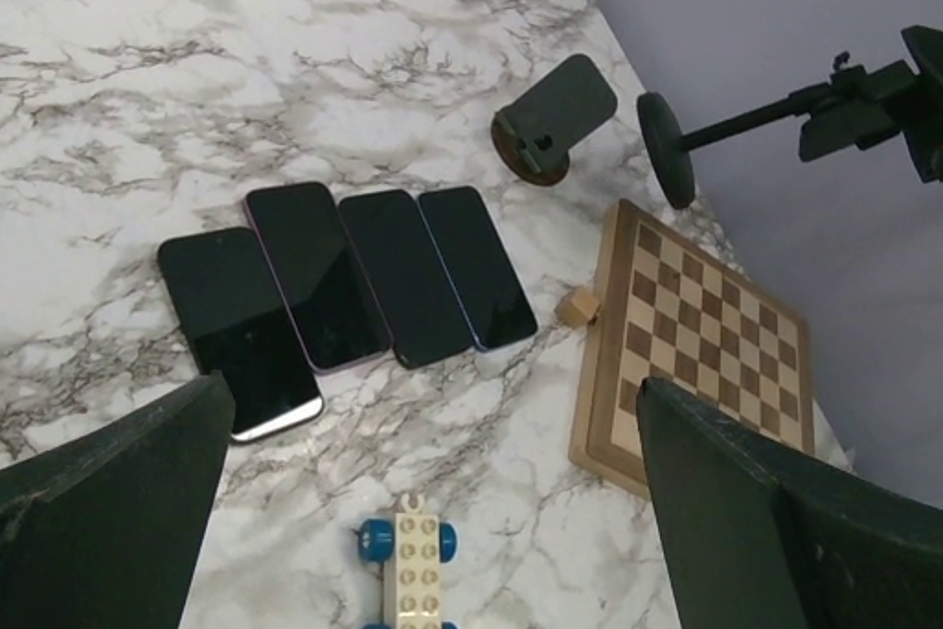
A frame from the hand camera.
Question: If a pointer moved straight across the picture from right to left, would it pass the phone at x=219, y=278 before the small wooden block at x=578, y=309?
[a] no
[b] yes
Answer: [a] no

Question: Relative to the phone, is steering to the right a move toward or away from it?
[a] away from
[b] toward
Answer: [a] away from

